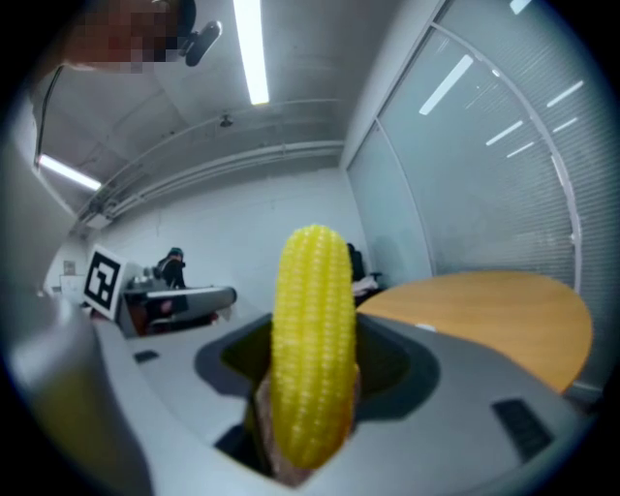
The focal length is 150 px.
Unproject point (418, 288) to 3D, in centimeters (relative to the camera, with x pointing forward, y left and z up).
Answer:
(77.7, -65.4, -28.0)

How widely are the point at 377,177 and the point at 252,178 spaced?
2.00 metres

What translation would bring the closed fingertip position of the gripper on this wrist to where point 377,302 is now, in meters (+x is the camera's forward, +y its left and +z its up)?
(0.647, -0.368, -0.283)

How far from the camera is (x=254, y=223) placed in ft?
7.30

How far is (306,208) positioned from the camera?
2.31 meters

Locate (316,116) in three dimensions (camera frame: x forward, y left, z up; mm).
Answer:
(1935, -43, 2076)

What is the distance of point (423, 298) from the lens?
60.6 cm

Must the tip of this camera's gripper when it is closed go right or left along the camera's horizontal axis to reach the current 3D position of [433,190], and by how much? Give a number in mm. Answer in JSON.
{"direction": "right", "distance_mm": 927}

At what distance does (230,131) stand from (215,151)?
503mm

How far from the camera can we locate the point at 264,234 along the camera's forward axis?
2.22 metres

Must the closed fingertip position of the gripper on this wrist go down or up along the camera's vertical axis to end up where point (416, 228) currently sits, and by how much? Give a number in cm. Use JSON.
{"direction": "up", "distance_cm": 19.5}

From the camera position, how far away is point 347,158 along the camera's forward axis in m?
2.06

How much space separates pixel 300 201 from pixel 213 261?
1751 millimetres

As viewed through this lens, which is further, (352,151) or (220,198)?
(220,198)

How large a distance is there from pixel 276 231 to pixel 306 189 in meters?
0.85

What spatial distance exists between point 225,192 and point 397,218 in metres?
2.65

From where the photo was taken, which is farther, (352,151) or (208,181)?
(208,181)

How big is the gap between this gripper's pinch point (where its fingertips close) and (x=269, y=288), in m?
2.24

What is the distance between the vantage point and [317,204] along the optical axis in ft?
7.62

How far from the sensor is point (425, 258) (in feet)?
3.69

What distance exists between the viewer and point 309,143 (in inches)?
75.25

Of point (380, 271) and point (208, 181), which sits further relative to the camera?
point (208, 181)

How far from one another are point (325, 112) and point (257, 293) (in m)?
3.16

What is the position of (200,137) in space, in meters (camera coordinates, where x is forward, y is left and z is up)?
(1.716, 1.883, 1.767)

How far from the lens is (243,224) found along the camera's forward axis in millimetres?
2210
